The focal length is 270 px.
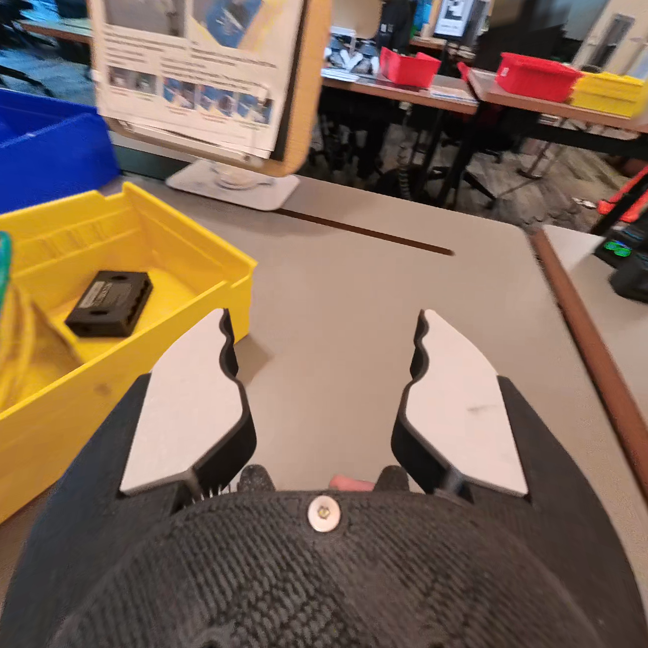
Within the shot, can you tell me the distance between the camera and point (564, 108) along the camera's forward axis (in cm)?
117.5

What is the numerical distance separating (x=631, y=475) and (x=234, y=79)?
0.649 metres

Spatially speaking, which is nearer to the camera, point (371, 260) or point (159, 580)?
point (159, 580)

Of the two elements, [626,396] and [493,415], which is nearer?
[493,415]

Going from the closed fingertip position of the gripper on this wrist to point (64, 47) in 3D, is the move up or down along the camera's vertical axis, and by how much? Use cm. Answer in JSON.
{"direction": "up", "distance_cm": 156.2}

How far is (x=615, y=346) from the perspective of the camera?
35.3cm

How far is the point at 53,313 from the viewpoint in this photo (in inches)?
11.95

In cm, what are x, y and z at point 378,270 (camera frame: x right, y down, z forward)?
(8.6, -8.4, 42.7)

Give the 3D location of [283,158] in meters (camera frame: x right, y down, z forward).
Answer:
(-0.059, -0.240, 0.394)

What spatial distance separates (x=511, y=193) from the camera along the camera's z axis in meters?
2.488

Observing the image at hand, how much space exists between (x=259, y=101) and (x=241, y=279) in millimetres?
295

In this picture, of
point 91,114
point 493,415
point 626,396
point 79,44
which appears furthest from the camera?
point 79,44

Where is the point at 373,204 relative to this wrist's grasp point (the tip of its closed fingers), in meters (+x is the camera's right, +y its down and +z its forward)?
(0.103, -0.240, 0.421)

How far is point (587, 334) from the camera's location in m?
0.377

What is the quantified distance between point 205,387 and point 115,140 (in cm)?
81.5

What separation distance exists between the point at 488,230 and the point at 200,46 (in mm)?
561

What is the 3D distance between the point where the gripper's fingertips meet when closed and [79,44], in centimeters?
250.7

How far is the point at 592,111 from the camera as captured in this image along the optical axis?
1168 millimetres

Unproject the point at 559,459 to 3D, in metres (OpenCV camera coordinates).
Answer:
(0.055, 0.031, 0.063)

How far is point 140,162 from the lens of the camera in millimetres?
564

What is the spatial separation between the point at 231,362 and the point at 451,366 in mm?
77

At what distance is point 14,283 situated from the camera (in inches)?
10.50

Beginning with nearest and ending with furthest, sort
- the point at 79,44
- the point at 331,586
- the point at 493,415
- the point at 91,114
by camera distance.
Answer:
the point at 331,586 < the point at 493,415 < the point at 91,114 < the point at 79,44

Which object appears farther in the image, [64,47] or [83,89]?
[83,89]

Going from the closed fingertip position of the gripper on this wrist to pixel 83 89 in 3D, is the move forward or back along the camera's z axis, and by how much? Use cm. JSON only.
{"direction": "forward", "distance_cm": 277.6}

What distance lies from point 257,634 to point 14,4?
19.493ft

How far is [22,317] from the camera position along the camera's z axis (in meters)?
0.236
